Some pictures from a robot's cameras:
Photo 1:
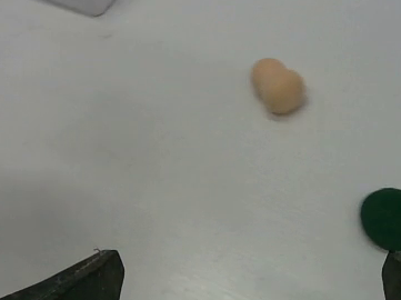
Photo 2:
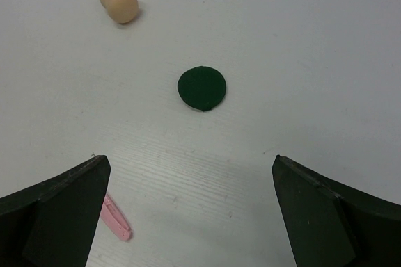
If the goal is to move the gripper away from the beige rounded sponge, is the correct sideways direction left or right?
right
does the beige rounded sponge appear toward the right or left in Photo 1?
right
